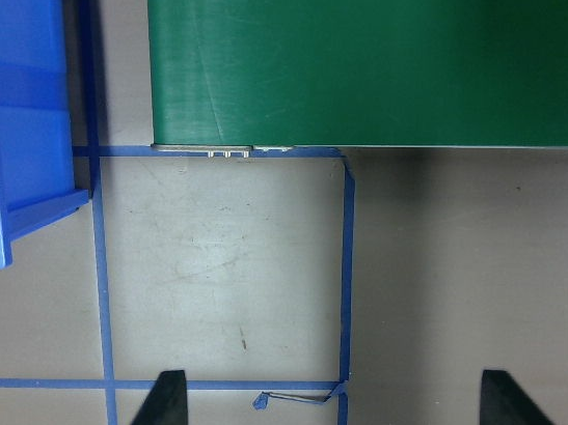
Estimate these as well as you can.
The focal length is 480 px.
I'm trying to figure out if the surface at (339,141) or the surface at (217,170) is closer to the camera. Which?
The surface at (339,141).
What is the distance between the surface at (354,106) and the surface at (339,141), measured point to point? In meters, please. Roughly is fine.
I get 0.03 m.
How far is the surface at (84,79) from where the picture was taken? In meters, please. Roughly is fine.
Roughly 0.45 m.
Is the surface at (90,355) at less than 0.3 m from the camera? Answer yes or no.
No.
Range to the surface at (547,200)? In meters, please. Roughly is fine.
It's about 0.46 m away.
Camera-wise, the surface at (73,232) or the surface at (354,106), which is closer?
The surface at (354,106) is the nearer one.
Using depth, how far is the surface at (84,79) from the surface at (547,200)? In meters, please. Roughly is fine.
Just about 0.46 m.
